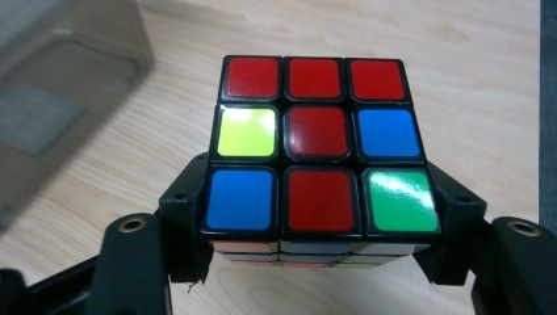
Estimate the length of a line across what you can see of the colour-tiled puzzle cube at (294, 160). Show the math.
Real size ≈ 5.9 cm
Edges: (209, 159), (426, 164)
Size in pixels = sqrt((426 - 209)^2 + (164 - 159)^2) = 217 px
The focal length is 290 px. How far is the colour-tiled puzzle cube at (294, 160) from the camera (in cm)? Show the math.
Distance from the camera = focal length * real size / size in pixels = 290 * 5.9 / 217 = 7.9 cm
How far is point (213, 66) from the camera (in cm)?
25.6
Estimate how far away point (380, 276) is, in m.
0.166
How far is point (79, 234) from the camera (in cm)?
17.9
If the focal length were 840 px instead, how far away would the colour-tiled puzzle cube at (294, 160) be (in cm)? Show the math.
Distance from the camera = focal length * real size / size in pixels = 840 * 5.9 / 217 = 22.8 cm
